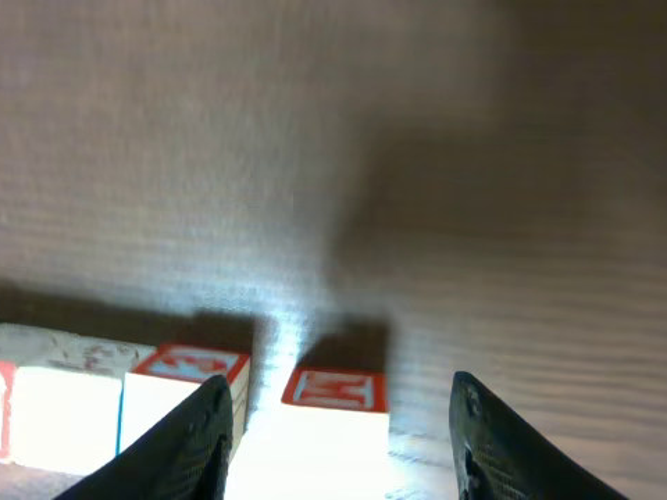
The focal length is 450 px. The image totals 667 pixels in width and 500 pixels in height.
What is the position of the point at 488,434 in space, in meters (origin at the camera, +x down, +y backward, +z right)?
(0.032, -0.079, 0.027)

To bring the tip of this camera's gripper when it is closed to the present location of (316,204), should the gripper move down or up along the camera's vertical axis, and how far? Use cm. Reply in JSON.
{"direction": "up", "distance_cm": 4.9}

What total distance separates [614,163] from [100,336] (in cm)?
17.8

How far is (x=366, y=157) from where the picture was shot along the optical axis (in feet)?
0.472

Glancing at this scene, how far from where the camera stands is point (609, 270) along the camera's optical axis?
143mm

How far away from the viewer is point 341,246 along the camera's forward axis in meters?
0.147

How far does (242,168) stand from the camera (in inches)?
5.76

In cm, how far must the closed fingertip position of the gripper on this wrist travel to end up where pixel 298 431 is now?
3.3

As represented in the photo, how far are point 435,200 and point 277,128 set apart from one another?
5.6 centimetres

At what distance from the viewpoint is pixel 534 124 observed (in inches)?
5.52

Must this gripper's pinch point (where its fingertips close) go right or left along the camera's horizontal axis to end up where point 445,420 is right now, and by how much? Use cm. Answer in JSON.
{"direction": "right", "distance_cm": 3.7}

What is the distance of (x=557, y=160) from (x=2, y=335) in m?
0.187

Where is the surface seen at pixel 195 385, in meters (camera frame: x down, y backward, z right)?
(0.037, -0.124, -0.038)

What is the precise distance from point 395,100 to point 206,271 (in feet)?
0.271

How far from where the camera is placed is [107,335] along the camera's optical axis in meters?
0.153

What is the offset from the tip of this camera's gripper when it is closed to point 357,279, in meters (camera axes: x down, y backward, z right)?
(-0.025, -0.052, 0.008)

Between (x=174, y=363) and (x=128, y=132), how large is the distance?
3.00 inches

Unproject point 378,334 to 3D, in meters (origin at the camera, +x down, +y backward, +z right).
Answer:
(0.028, -0.148, 0.015)

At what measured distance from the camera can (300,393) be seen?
13.0cm

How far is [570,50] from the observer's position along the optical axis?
138mm

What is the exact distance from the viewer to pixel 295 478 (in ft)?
0.412

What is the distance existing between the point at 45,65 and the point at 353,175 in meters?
0.108
